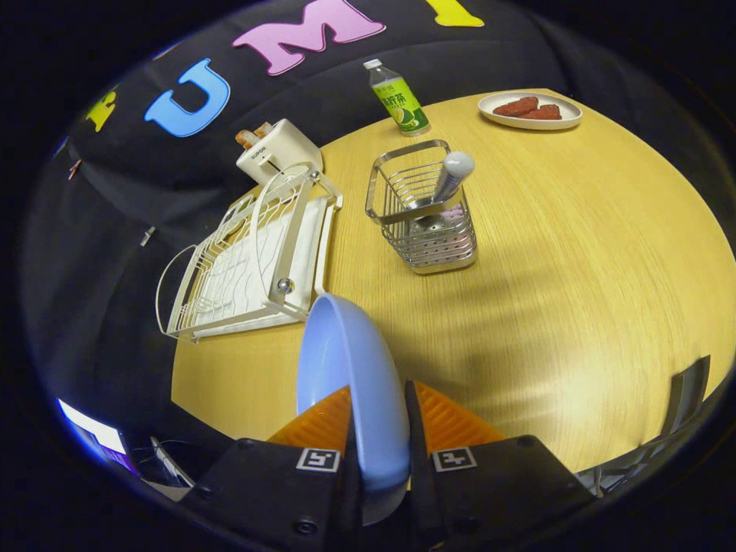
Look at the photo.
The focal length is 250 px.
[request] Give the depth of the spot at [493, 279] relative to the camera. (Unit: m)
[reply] approximately 0.209 m
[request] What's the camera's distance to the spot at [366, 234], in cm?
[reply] approximately 32.5 cm
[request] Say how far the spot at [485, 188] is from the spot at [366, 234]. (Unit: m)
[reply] approximately 0.167 m
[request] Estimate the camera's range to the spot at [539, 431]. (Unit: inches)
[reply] approximately 4.8 in
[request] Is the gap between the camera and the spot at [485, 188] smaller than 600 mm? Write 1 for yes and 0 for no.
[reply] 1
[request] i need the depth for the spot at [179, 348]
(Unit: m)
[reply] approximately 0.520 m
